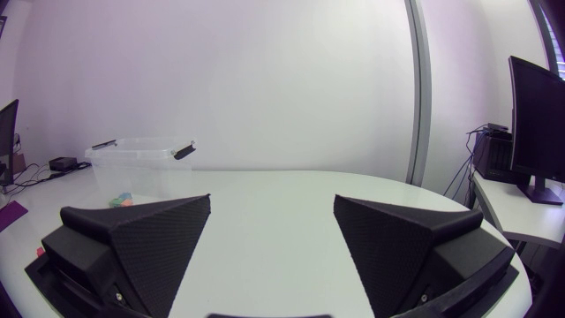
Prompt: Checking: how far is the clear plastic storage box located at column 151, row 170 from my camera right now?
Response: 35.2 centimeters.

